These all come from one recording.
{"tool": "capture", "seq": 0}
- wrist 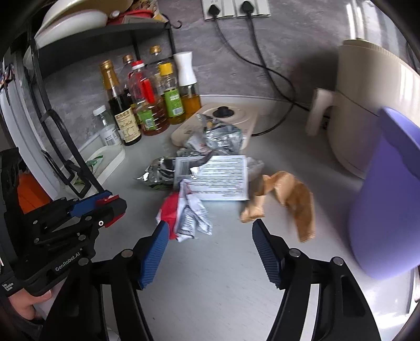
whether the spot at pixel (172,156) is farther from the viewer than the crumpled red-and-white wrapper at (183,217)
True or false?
True

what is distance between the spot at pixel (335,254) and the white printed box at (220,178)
19.4 cm

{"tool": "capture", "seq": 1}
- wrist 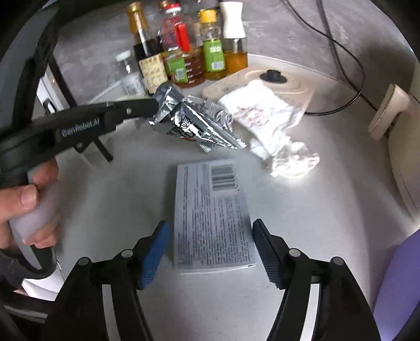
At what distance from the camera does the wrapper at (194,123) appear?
14.6 cm

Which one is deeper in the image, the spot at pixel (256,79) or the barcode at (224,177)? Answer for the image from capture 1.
The spot at pixel (256,79)

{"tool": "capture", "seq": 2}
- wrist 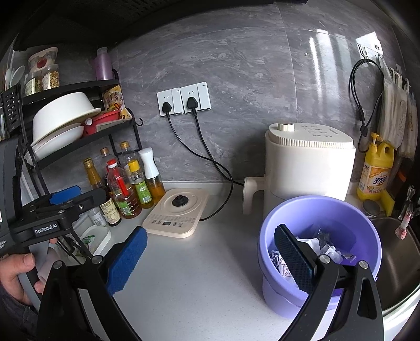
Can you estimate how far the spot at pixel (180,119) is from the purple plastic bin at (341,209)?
50.2 cm

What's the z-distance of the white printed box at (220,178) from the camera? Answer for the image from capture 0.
22.0 cm

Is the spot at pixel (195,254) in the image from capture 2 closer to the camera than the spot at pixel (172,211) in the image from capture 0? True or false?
False

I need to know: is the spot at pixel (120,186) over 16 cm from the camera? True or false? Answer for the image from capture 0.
True

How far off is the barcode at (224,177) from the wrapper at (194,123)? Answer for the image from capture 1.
5.9 cm

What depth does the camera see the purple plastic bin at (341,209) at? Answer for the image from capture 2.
20.9 cm

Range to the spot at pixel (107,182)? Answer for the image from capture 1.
19.7 cm

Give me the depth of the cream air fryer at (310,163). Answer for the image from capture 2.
24.1 cm

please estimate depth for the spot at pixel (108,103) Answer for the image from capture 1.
8.1 cm

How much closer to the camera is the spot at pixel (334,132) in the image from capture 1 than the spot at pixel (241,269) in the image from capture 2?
11.8 cm

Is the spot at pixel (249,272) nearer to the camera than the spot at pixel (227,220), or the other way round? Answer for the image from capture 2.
The spot at pixel (249,272)

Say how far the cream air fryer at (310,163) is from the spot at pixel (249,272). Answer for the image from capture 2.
25.4 cm

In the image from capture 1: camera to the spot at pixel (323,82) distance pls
24.5 cm

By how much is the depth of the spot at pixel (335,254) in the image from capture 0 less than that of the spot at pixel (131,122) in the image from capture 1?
13.3 cm

